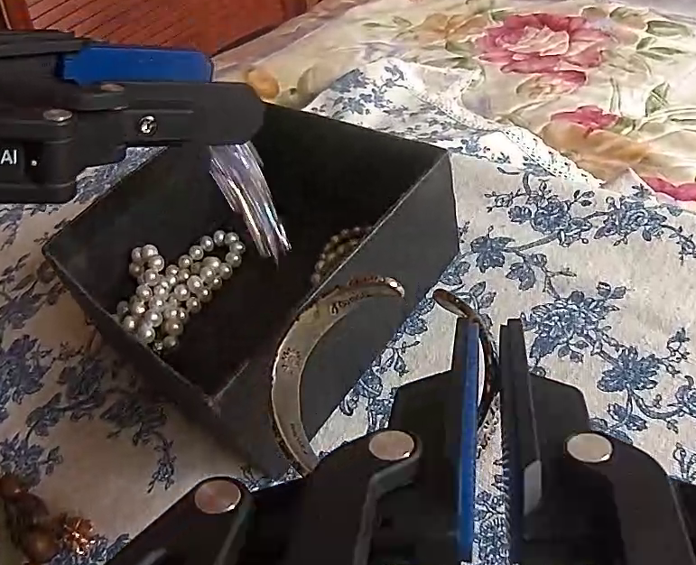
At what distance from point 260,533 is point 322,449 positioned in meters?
0.126

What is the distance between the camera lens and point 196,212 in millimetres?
272

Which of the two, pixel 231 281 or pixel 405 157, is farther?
pixel 231 281

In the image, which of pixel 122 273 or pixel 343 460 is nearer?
pixel 343 460

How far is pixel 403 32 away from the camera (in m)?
1.090

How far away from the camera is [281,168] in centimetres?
27.2

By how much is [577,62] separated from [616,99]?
14.9 cm

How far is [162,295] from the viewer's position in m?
0.240

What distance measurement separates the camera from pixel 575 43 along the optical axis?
949 millimetres

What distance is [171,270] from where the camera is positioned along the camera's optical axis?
252 millimetres

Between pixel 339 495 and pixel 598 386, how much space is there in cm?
14.5

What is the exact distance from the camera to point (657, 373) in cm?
18.0

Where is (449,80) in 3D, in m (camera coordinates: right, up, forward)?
(0.168, 0.348, 0.906)

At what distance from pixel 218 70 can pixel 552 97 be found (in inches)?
23.15

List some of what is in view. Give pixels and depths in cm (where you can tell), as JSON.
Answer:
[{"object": "silver cuff bangle", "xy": [301, 358]}, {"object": "thin dark bangle", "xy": [459, 309]}, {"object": "white pearl strand", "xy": [180, 282]}, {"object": "black open box", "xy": [392, 169], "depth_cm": 22.2}, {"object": "floral bedspread", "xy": [626, 78], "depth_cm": 83.8}]

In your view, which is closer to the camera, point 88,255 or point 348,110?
point 88,255

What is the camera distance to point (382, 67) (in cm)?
86.1

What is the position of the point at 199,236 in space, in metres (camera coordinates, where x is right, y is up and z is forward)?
(-0.077, 0.021, 0.277)
